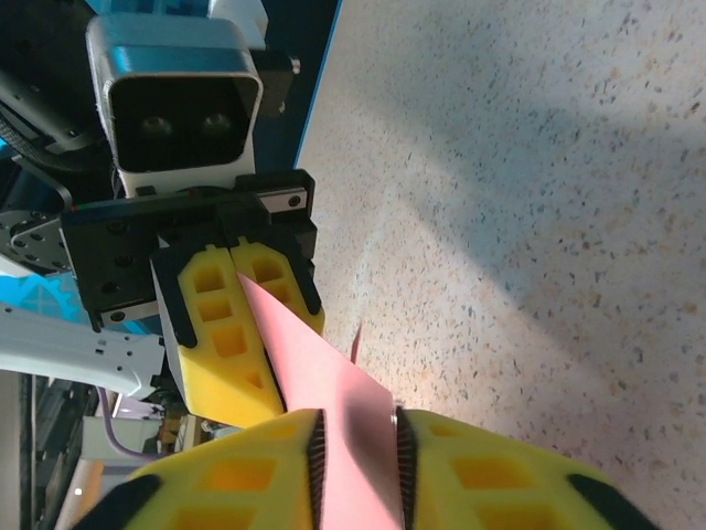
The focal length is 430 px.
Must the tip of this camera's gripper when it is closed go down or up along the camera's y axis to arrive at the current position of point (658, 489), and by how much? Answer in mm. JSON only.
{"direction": "down", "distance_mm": 25}

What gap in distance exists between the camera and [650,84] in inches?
5.47

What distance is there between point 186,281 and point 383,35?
348 mm

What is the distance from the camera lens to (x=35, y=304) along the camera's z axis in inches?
30.04

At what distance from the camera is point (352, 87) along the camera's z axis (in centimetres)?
46.5

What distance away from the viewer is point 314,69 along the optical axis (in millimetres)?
696

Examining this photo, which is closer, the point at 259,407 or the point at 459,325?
the point at 259,407

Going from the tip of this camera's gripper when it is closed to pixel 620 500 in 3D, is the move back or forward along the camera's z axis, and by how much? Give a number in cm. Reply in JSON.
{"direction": "back", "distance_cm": 3.6}

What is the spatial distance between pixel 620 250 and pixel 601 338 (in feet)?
0.096

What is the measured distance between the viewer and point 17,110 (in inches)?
7.20

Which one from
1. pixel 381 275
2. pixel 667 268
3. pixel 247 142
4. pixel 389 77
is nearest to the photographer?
pixel 667 268

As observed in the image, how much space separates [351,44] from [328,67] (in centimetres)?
10.0

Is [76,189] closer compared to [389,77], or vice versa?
[76,189]

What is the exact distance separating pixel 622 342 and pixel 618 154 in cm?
6.4

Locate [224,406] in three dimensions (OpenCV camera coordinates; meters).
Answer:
(-0.042, 0.044, 0.139)

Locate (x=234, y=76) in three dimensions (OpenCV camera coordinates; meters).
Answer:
(-0.035, -0.056, 0.124)

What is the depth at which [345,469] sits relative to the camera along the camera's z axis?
10.6 centimetres

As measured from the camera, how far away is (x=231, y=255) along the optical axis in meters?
0.155

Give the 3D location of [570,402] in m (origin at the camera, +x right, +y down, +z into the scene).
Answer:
(0.074, 0.045, 0.146)

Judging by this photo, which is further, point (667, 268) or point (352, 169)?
point (352, 169)

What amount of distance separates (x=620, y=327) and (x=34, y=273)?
0.309 metres

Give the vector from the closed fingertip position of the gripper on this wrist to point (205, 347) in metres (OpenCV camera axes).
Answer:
(-0.048, -0.010, 0.042)

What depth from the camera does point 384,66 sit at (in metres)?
0.381

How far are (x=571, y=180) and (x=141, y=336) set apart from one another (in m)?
0.468

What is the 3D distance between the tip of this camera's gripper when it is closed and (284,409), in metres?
0.048

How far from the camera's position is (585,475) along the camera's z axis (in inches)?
2.50

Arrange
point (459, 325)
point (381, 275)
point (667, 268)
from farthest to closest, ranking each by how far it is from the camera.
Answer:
point (381, 275)
point (459, 325)
point (667, 268)
